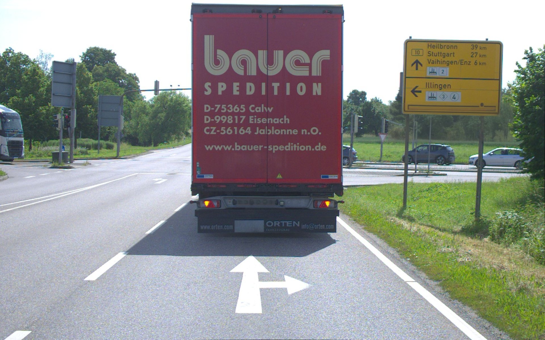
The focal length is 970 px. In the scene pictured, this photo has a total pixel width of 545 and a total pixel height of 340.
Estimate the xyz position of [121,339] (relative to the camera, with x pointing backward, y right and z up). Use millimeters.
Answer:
(-7784, -1198, -1377)

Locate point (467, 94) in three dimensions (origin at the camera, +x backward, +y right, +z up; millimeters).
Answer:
(-24943, 5047, 1845)

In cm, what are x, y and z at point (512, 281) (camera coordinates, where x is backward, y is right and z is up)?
(-1098, 273, -129)

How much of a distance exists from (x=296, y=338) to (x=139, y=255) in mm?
6035

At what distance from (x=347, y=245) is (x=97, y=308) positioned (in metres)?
7.01

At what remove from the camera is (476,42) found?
81.8 ft

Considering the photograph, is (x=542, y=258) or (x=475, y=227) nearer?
(x=542, y=258)

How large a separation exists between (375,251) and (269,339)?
701cm

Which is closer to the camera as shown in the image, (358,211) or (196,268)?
(196,268)

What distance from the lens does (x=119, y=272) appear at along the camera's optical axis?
1181cm

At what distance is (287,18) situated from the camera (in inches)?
634

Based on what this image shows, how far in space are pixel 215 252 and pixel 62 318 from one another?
5839mm

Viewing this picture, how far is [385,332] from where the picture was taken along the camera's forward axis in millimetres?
8244

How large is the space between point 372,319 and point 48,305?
3.09 metres

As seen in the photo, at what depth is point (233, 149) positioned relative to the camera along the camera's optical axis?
1610 cm

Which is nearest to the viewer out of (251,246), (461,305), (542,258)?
(461,305)

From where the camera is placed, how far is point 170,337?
7.91m

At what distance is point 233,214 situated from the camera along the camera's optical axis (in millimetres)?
16182

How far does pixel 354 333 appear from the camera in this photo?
321 inches

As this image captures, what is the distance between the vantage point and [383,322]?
343 inches

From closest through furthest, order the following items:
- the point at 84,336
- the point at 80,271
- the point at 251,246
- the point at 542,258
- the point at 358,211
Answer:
the point at 84,336, the point at 80,271, the point at 251,246, the point at 542,258, the point at 358,211

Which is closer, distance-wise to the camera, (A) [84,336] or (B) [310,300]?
(A) [84,336]

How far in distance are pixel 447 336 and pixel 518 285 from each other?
336 centimetres
